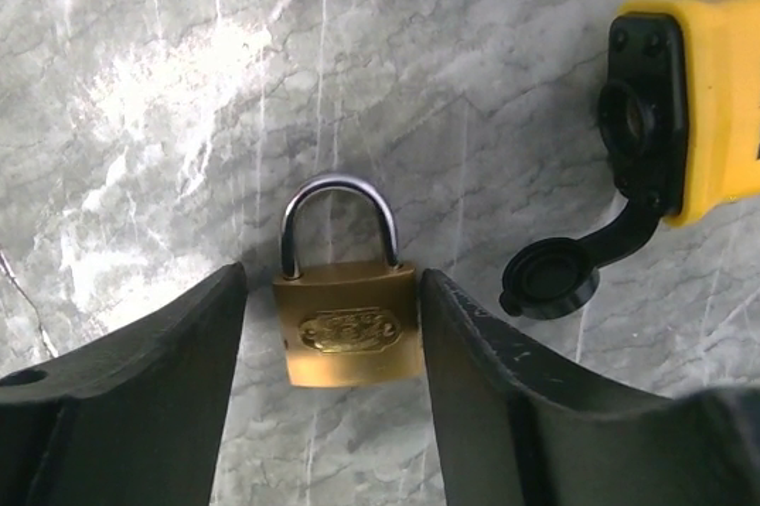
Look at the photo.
<question>Could you tell me how far apart the steel shackle @ (326,181) and the yellow lock @ (701,99) really are?</question>
<answer>3.3 inches.</answer>
<question>the small brass padlock how wide</question>
<answer>1.4 inches.</answer>
<question>Figure out the length of the small brass padlock.</question>
<answer>2.2 inches.</answer>
